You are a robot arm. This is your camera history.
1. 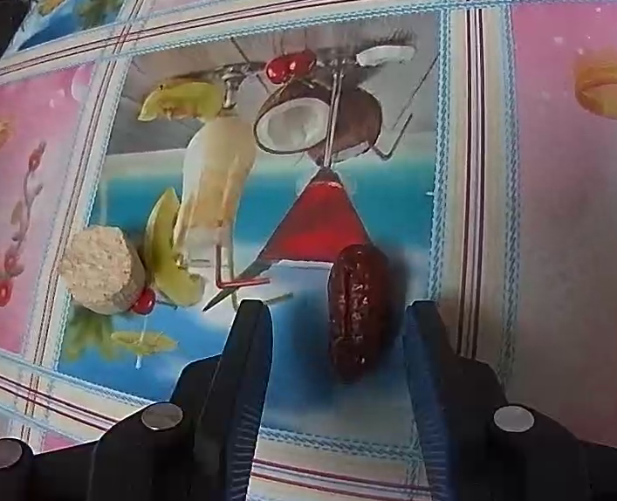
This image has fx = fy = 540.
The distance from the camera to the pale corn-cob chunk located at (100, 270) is 0.158 meters.
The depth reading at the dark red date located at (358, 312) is 0.132 meters.
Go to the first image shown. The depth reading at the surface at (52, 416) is 0.169 meters.
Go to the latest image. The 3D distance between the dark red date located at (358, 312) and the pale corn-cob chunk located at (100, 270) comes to 0.081 meters.
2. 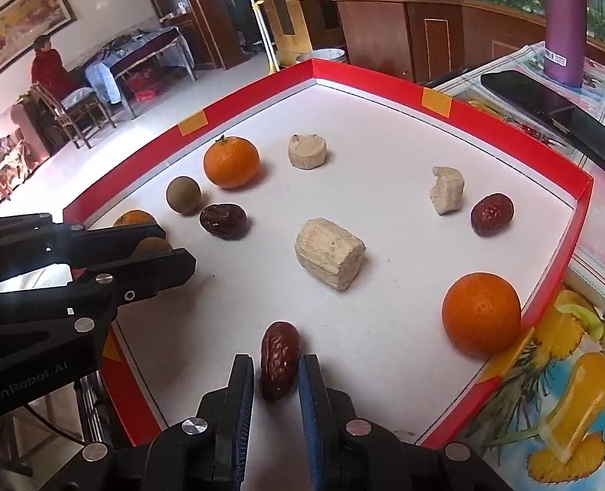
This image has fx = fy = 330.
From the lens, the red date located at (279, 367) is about 0.117 meters away.
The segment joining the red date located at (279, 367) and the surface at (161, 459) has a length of 0.064 meters.
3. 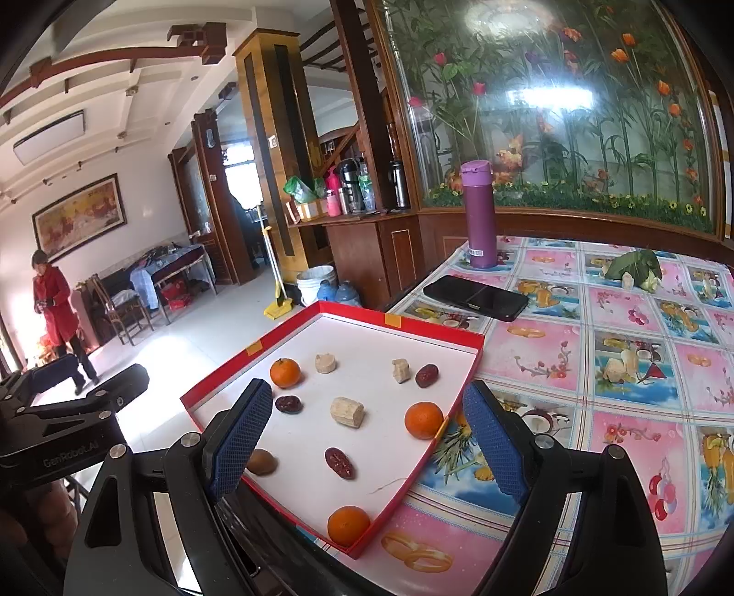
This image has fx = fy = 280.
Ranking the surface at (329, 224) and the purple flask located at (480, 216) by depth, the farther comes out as the surface at (329, 224).
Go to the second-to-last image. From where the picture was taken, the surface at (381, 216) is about 0.174 meters away.
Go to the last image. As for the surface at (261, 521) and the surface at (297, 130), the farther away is the surface at (297, 130).
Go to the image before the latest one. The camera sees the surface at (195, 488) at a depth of 0.057 meters.
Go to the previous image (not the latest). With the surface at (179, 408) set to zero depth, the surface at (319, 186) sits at 0.071 meters.
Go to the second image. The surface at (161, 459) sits 0.057 meters from the camera.
